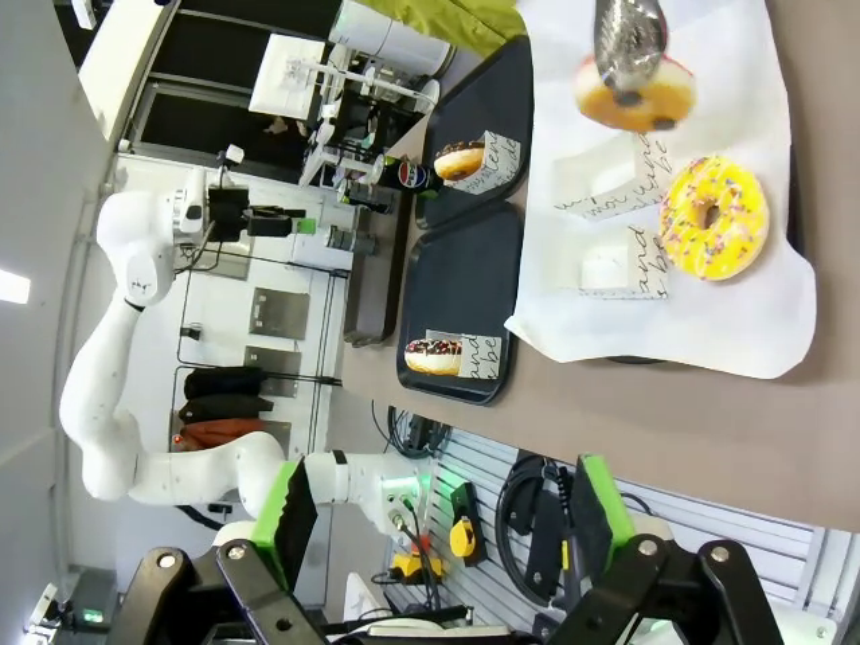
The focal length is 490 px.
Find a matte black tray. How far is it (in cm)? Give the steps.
Location: (464, 262)
Edges: (451, 397), (469, 214)
Apparent span = √((469 - 451)² + (397 - 214)²) = 184 px
Real span ≈ 26.3 cm
Distance from the camera = focal length · real span / apparent span = 490 · 26.3 / 184 = 70.0 cm
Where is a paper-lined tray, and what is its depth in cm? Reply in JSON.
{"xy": [747, 325], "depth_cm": 28.2}
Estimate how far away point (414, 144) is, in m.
0.946
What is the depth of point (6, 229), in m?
2.108
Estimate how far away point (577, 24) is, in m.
0.447
